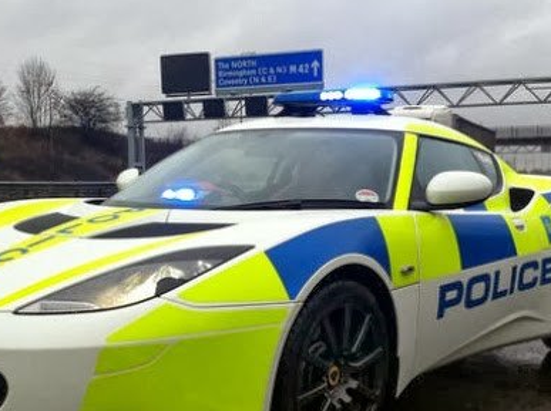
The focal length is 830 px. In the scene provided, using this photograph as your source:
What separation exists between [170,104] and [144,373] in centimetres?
3920

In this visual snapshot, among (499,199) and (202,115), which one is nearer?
(499,199)

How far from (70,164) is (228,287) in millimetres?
59265

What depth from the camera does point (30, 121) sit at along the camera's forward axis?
64.0 metres

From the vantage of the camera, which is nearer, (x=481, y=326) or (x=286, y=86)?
(x=481, y=326)

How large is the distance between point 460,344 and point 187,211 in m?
1.39

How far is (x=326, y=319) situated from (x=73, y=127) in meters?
63.8

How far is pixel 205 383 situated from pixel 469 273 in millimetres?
1638

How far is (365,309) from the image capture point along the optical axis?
3.18 meters

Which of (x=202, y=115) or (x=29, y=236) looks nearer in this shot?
(x=29, y=236)

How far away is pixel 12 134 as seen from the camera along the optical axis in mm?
59449

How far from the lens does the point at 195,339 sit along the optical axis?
2.57 metres

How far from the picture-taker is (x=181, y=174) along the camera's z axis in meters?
4.10

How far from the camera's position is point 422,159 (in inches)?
157

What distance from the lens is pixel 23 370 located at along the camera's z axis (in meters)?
2.47

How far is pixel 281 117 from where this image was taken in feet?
15.8

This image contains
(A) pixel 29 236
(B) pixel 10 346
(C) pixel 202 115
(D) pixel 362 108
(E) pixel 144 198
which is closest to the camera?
(B) pixel 10 346

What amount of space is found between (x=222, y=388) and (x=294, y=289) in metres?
0.43

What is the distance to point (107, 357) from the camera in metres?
2.49

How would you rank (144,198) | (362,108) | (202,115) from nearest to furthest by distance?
(144,198) → (362,108) → (202,115)

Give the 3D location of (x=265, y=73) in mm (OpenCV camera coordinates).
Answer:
(-453, -5825, 37056)

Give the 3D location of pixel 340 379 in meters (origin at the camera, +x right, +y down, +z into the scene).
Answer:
(0.24, 0.65, 3.09)

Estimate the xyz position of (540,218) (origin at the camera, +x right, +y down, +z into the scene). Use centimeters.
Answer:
(141, 7, 453)
